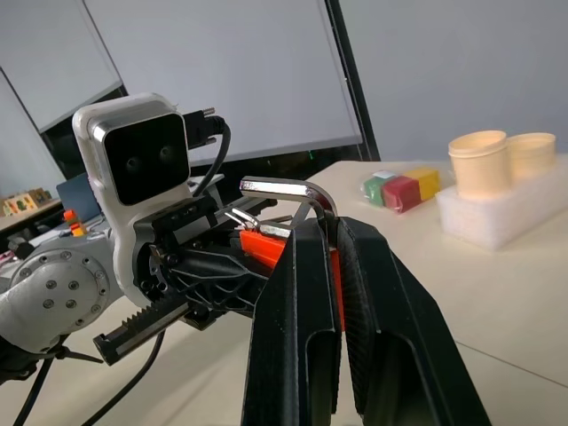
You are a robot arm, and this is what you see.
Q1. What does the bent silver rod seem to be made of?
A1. It seems to be made of metal.

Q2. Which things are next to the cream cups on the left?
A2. The green, red and yellow packets are to the left of the cream cups.

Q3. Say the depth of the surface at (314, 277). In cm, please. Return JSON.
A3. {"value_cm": 6.9}

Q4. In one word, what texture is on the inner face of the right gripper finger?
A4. Ridged

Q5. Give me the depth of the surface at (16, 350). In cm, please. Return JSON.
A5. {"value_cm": 20.6}

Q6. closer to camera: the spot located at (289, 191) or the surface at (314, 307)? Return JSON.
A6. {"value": "surface at (314, 307)"}

